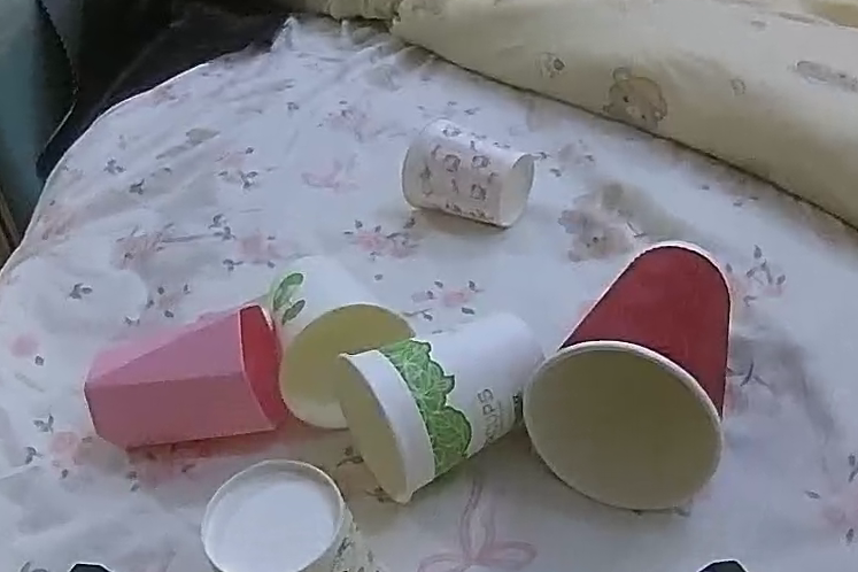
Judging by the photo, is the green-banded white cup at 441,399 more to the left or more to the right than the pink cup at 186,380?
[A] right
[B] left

[A] right

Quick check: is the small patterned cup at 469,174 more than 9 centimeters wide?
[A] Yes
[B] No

[B] No

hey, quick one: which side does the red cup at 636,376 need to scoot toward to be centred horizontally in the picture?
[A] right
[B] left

[B] left

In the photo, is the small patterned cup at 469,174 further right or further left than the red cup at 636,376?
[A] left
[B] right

[A] left

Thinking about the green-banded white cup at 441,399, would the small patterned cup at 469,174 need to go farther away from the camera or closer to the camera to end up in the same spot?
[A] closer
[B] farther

[A] closer

